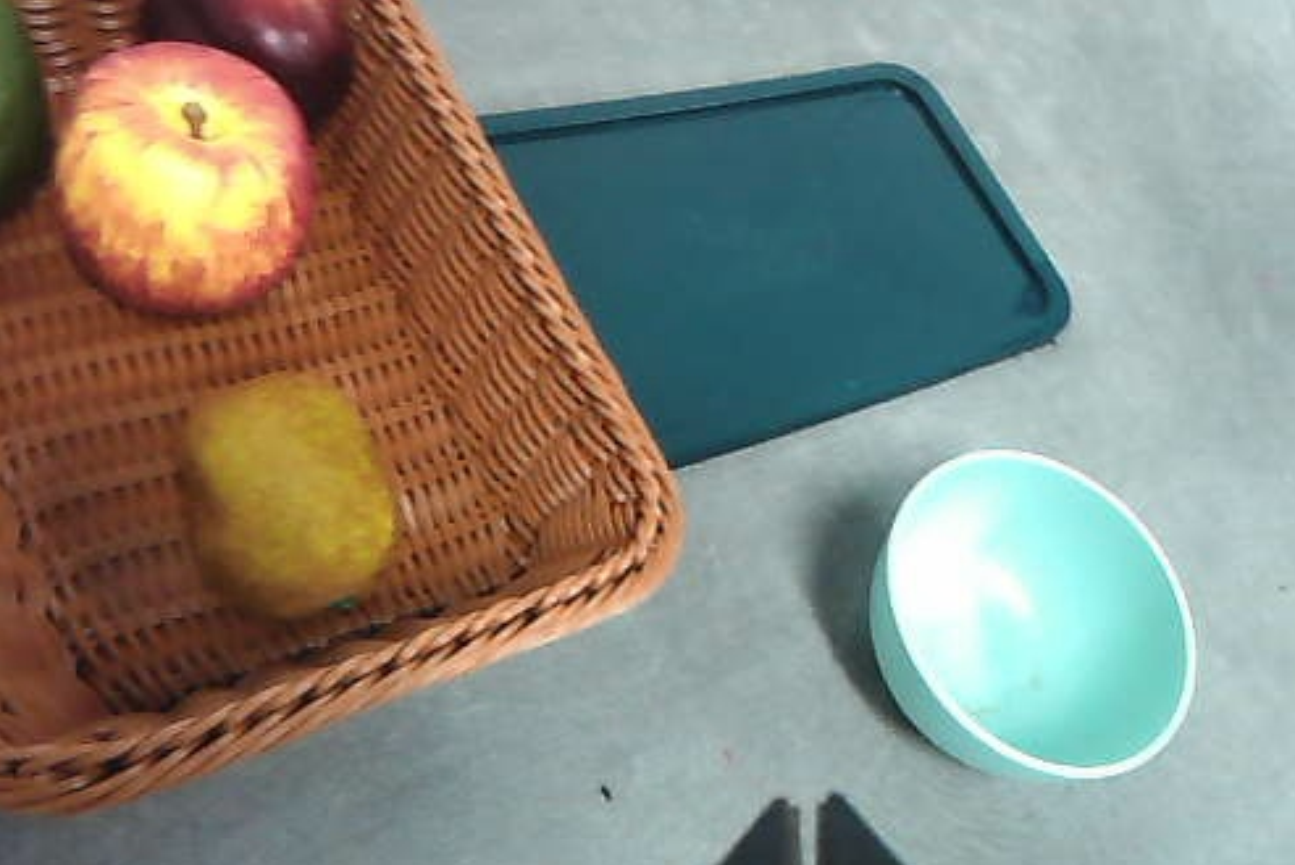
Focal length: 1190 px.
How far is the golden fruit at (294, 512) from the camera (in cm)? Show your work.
True size ≈ 6.4 cm
Edge pixels: (240, 385), (333, 603)
Apparent size = √((333 − 240)² + (603 − 385)²) = 237 px
Depth = focal length × true size ÷ apparent size = 1190 × 6.4 ÷ 237 = 32.1 cm
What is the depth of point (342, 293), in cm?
40.9
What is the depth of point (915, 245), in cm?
53.8
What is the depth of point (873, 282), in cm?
51.7
